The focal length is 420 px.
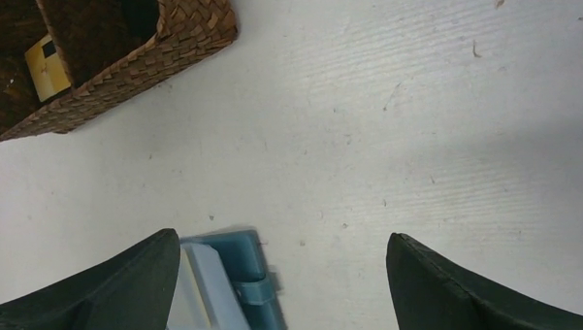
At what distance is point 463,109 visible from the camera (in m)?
0.271

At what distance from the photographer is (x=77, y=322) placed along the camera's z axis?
0.075m

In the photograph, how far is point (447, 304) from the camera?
0.092 metres

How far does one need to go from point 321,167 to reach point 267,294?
12.5 centimetres

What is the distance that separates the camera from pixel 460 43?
264 millimetres

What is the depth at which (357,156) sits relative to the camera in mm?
312

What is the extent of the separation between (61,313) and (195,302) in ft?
1.185

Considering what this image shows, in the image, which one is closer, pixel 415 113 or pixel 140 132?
pixel 415 113

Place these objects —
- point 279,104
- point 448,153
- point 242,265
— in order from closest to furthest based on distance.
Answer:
point 448,153, point 279,104, point 242,265

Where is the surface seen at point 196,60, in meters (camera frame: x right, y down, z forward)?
(-0.077, -0.085, 0.348)

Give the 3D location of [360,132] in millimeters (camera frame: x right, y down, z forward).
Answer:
(50, -23, 306)

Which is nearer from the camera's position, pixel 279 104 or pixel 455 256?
pixel 455 256

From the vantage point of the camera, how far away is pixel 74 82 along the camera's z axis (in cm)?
31.7

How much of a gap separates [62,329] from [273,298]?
31.1 centimetres

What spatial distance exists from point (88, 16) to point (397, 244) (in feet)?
1.053

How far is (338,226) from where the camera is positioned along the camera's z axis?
333 mm

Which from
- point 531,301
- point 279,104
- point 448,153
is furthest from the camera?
point 279,104

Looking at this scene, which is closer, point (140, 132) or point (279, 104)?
point (279, 104)

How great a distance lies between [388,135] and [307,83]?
71 millimetres

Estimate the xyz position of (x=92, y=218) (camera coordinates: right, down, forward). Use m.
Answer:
(-0.228, 0.062, 0.477)

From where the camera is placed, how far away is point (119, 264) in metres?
0.104

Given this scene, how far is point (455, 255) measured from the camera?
29.4cm

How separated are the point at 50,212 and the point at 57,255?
0.200 feet
